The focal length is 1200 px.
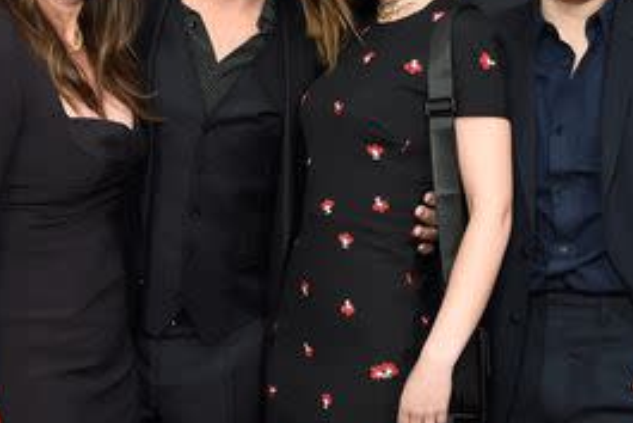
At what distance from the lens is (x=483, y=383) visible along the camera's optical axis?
2.03 m

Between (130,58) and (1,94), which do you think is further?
(130,58)

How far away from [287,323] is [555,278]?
47 cm

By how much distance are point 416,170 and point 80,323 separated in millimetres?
615

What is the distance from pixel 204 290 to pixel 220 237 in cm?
10

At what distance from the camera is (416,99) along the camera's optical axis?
200cm

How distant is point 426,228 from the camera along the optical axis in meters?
2.02

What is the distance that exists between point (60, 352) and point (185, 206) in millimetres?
374

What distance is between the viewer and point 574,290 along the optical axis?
6.58ft

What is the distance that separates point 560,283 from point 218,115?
674mm

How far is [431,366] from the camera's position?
195 centimetres

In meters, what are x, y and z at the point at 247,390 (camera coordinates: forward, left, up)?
(2.23, 0.13, -0.33)

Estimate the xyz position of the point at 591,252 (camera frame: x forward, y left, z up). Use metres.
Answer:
(1.98, -0.45, -0.07)

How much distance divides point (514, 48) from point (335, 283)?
0.51 metres

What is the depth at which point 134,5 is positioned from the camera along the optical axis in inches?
83.5

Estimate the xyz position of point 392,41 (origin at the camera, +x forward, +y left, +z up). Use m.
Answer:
(2.04, -0.13, 0.29)

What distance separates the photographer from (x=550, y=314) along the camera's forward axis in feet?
6.61

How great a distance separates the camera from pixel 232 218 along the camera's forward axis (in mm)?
2209

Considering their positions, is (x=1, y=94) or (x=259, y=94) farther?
(x=259, y=94)

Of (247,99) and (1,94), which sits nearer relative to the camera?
(1,94)

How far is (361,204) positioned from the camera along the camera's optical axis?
2.03 meters
